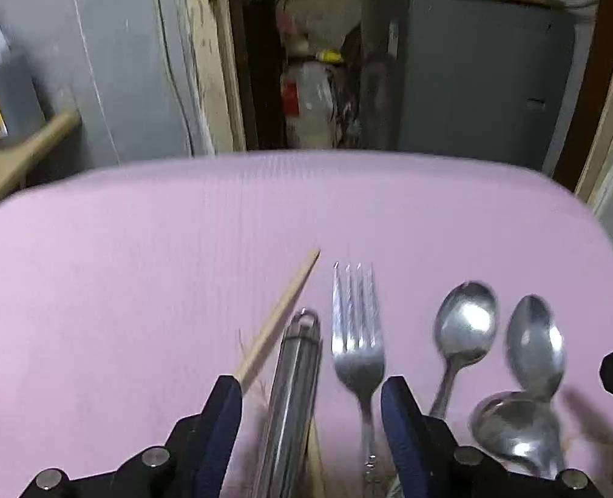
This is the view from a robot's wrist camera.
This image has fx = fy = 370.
distance camera to the doorway near (408, 21) - 715 millimeters
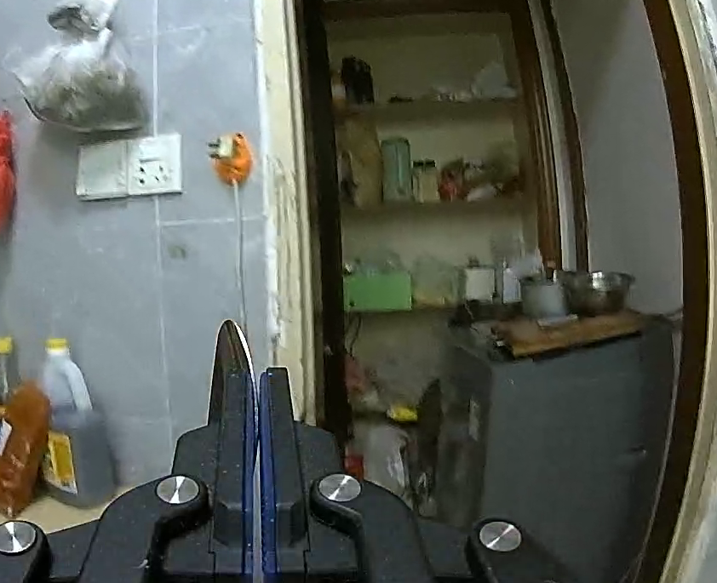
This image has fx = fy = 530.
distance camera to the doorway near (456, 190) - 1986 millimeters
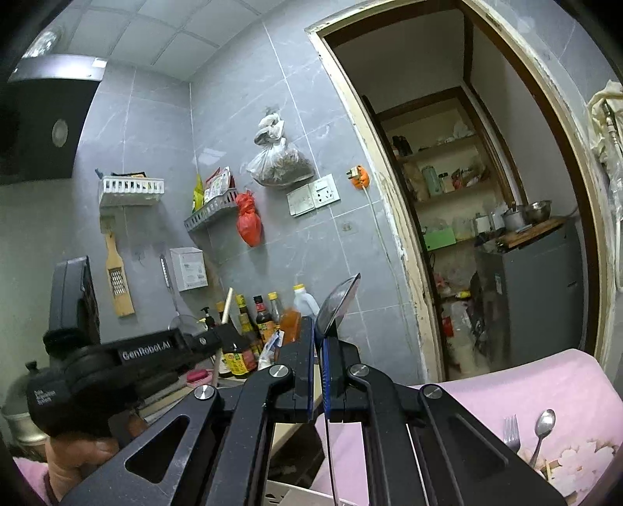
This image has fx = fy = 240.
distance camera to the thin metal spoon near (337, 297) - 115 millimeters
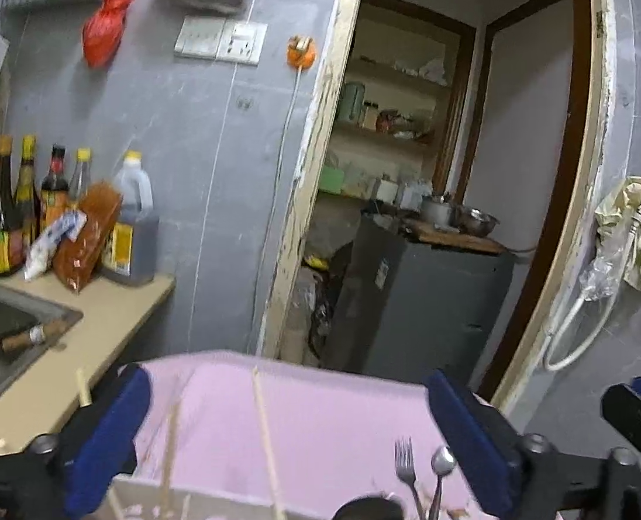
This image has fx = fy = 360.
distance camera to the spot at (533, 382) - 876 millimeters
